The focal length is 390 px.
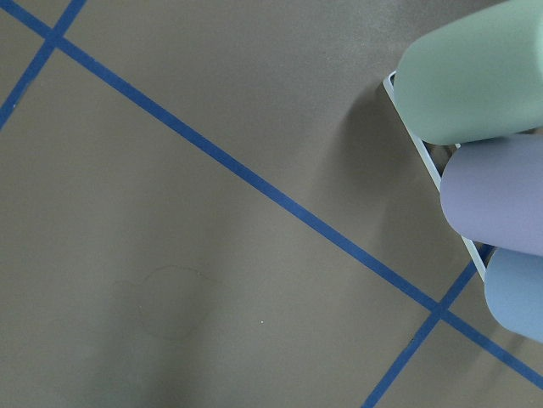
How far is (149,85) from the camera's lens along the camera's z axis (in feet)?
1.059

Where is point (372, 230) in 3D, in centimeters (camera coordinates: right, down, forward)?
(8.7, 2.4, 33.9)

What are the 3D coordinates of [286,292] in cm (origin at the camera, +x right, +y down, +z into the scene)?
(1.3, 7.8, 34.1)

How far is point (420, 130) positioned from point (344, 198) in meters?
0.093

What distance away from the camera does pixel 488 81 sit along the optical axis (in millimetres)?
196

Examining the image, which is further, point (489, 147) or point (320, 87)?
point (320, 87)

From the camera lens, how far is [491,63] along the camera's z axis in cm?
19.1

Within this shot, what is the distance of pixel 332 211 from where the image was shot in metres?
0.336

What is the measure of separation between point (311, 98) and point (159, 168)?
0.460ft

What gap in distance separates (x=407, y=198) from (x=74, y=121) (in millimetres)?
288

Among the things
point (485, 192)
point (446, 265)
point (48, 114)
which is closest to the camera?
point (485, 192)

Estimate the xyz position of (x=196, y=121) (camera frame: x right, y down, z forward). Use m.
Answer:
(-0.063, -0.067, 0.326)

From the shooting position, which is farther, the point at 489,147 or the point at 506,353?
the point at 506,353

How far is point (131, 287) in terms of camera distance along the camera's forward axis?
1.101 feet

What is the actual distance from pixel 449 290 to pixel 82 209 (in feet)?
1.064

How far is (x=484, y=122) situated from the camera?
0.714 ft

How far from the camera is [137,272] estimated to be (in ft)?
1.098

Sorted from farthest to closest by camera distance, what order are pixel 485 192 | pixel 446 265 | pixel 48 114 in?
pixel 446 265 > pixel 48 114 > pixel 485 192

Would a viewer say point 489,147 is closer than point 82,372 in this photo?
Yes

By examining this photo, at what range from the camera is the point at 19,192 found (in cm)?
32.6

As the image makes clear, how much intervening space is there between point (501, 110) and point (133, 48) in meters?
0.271

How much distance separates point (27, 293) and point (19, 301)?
0.010m

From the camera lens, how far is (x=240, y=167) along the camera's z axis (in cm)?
33.1
